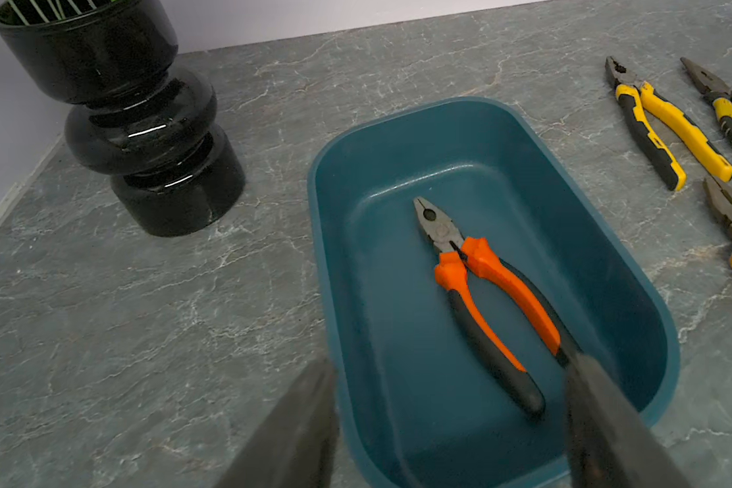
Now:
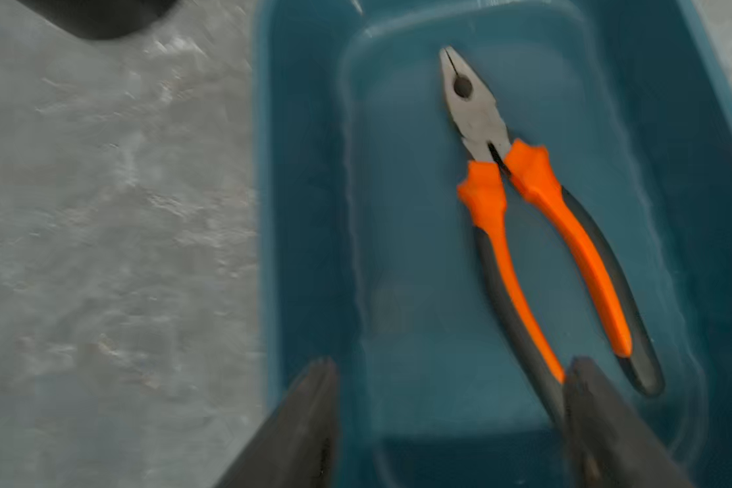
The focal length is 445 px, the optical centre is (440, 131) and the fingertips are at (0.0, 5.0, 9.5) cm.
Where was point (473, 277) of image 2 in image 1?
[450, 323]
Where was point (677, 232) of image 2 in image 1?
[576, 276]
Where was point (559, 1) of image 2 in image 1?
[479, 167]
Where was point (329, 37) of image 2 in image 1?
[342, 205]
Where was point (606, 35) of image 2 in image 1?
[511, 179]
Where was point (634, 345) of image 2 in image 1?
[563, 343]
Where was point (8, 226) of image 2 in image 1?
[87, 374]
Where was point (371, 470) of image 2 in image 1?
[400, 481]
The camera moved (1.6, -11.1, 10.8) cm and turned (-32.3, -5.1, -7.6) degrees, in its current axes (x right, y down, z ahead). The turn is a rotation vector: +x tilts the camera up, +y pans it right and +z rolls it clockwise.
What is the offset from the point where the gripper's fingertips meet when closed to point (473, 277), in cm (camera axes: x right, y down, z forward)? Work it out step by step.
Same point in image 1: (450, 323)
Lens distortion: small
With the camera's turn undone = (450, 323) rotated by (32.3, 5.1, 7.6) degrees = (481, 64)
Disparity in y = 64 - 277 = -213 px
Pixels from centre = 64 - 131 = -67 px
Depth = (focal length * move down - pixels from centre * move ahead) / disparity = (445 * (-11.1) - (-67) * 10.8) / (-213) = (-4939.5 - (-723.6)) / (-213) = -4215.9 / (-213) = 19.8 cm
Right of the camera: about 1.4 cm
Down from the camera: about 6.1 cm
Offset = (right, down, depth) - fingertips = (1.4, 6.1, 19.8) - (0.0, 5.0, 9.5) = (1.4, 1.1, 10.3) cm
If I closed now, would that point be between the fingertips? no
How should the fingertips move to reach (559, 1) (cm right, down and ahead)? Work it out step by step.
Same point in image 1: (479, 167)
Lens distortion: small, but non-square pixels can throw off triangulation
Depth: about 23.3 cm
Right of the camera: about 6.2 cm
Down from the camera: about -6.4 cm
Offset = (right, down, depth) - fingertips = (6.2, -6.4, 23.3) - (0.0, 5.0, 9.5) = (6.2, -11.4, 13.8) cm
If I closed now, would that point be between the fingertips? no
